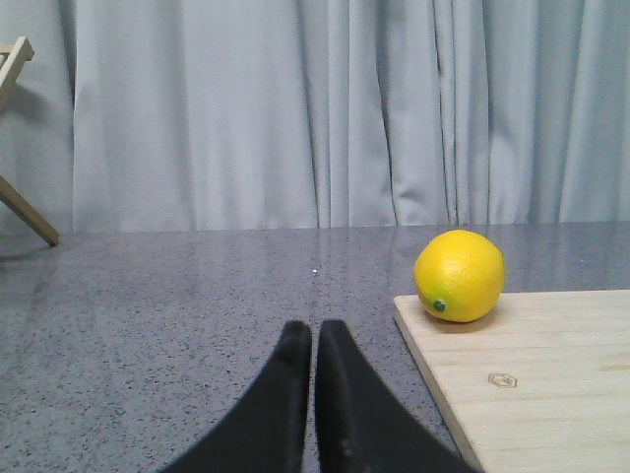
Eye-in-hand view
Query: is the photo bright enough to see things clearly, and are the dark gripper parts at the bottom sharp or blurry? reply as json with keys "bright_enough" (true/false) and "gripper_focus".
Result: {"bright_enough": true, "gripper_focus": "blurry"}
Query: At what distance from the camera does pixel (43,274) appear in inches? Answer in JSON.
Result: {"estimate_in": 22.1}
Query: What is the distance between the camera and pixel (7,117) in inches? Answer in JSON.
Result: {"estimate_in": 27.1}
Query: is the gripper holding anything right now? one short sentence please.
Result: no, the gripper isn't holding anything.
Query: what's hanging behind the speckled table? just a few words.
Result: a light grey curtain
Query: Which is closer to where the photo was taken from, the lemon at (460,275) or pixel (540,208)? Answer in JSON.
Result: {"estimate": "lemon at (460,275)"}
Query: What's the distance from my viewpoint to pixel (375,308) in inches? Answer in JSON.
Result: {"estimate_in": 17.8}
